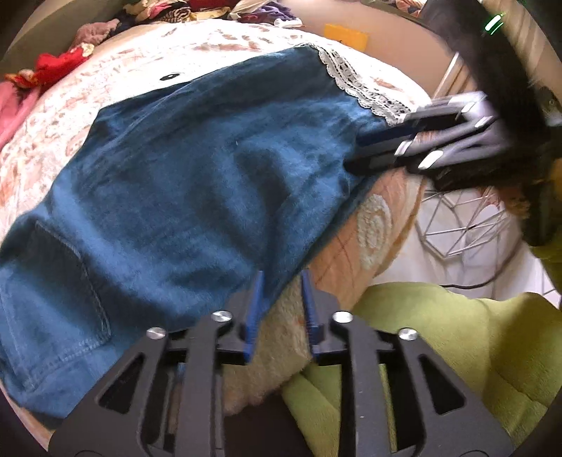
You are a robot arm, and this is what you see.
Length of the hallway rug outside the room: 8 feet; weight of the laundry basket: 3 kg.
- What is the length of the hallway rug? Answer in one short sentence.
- The hallway rug is 8 feet long.
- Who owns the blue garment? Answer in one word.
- Unknown
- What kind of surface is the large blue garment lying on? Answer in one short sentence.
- It is lying on a bed-like surface with a pale, patterned cover.
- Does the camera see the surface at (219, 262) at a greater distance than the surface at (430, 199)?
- nope
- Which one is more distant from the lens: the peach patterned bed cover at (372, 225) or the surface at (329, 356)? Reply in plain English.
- I'd go with the peach patterned bed cover at (372, 225).
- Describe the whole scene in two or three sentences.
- A blue garment with a strip of lace at one end is spread out on a pale, patterned cover. Black gripper fingers reach in from the bottom, and another dark gripper holds the fabric on the right. More colourful cloth is piled in the background, and something olive green is at the lower right.
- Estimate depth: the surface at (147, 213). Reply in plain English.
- 0.123 m, roughly.
